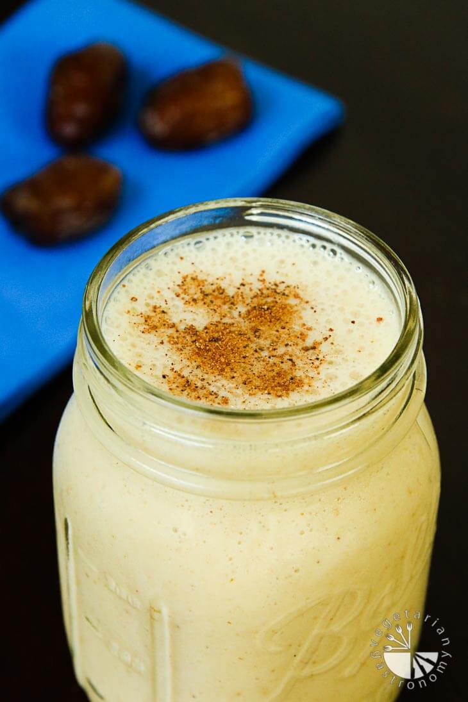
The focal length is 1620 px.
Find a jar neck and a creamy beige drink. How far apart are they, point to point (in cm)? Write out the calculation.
Jar neck: at (247, 433), depth ≈ 31.9 cm
Creamy beige drink: at (252, 320), depth ≈ 35.6 cm
Gap across the image ≈ 2.3 cm
Depth gap = 35.6 - 31.9 = 3.7 cm
Distance = √(gap across the image² + depth gap²) = √(2.3² + 3.7²) = 4.4 cm
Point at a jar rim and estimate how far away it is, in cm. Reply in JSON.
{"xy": [295, 411], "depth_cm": 31.2}
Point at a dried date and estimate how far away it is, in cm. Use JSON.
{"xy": [197, 106], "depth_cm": 55.2}
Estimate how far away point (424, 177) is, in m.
0.556
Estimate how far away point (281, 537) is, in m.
0.331
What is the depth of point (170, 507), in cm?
33.3
